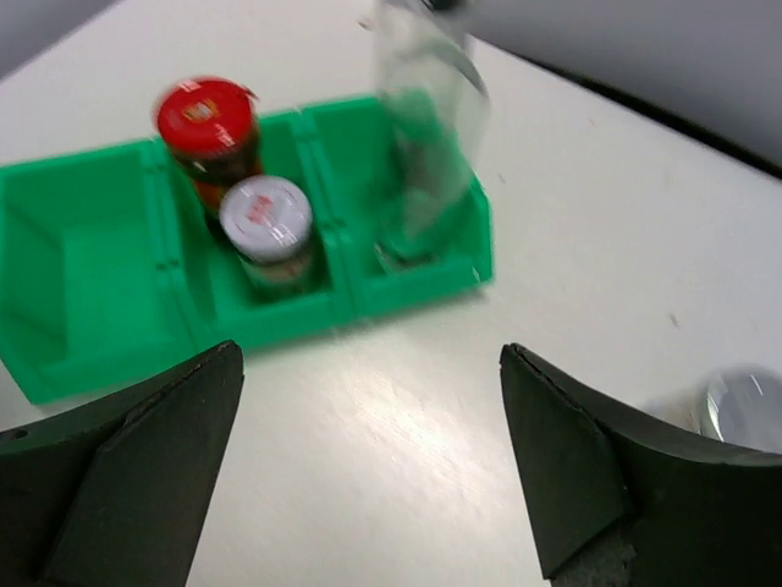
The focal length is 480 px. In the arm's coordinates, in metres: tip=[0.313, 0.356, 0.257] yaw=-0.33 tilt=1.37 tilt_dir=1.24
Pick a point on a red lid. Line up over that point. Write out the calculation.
Red lid: pixel (204, 115)
Spot straight below the gripper: (372, 469)
Gap right in the image ≈ -0.117 m
Gap up in the image ≈ 0.200 m
Image right, in the arm's axes = (cos(yaw), sin(yaw)) = (cos(-0.33), sin(-0.33)) = (0.946, -0.324)
Image up, in the arm's axes = (-sin(yaw), cos(yaw)) = (0.324, 0.946)
Move = gap right × image right + gap up × image up = -0.117 × (0.946, -0.324) + 0.200 × (0.324, 0.946) = (-0.046, 0.227) m
Target = tip + move = (0.313, 0.356) + (-0.046, 0.227) = (0.267, 0.583) m
Distance to move = √((-0.046)² + 0.227²) = 0.232 m
Lined up to begin with (within 0.02 m)? 0.232 ≥ 0.02, so no
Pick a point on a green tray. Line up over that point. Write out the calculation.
Green tray: pixel (120, 286)
Spot straight below the gripper: (372, 469)
Gap right in the image ≈ -0.222 m
Gap up in the image ≈ 0.145 m
Image right, in the arm's axes = (cos(yaw), sin(yaw)) = (cos(-0.33), sin(-0.33)) = (0.946, -0.324)
Image up, in the arm's axes = (-sin(yaw), cos(yaw)) = (0.324, 0.946)
Move = gap right × image right + gap up × image up = -0.222 × (0.946, -0.324) + 0.145 × (0.324, 0.946) = (-0.163, 0.209) m
Target = tip + move = (0.313, 0.356) + (-0.163, 0.209) = (0.150, 0.565) m
Distance to move = √((-0.163)² + 0.209²) = 0.265 m
Lined up to begin with (within 0.02 m)? 0.265 ≥ 0.02, so no
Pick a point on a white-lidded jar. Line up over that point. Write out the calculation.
White-lidded jar: pixel (264, 210)
Spot straight below the gripper: (372, 469)
Gap right in the image ≈ -0.080 m
Gap up in the image ≈ 0.156 m
Image right, in the arm's axes = (cos(yaw), sin(yaw)) = (cos(-0.33), sin(-0.33)) = (0.946, -0.324)
Image up, in the arm's axes = (-sin(yaw), cos(yaw)) = (0.324, 0.946)
Move = gap right × image right + gap up × image up = -0.080 × (0.946, -0.324) + 0.156 × (0.324, 0.946) = (-0.025, 0.173) m
Target = tip + move = (0.313, 0.356) + (-0.025, 0.173) = (0.288, 0.529) m
Distance to move = √((-0.025)² + 0.173²) = 0.175 m
Lined up to begin with (within 0.02 m)? 0.175 ≥ 0.02, so no
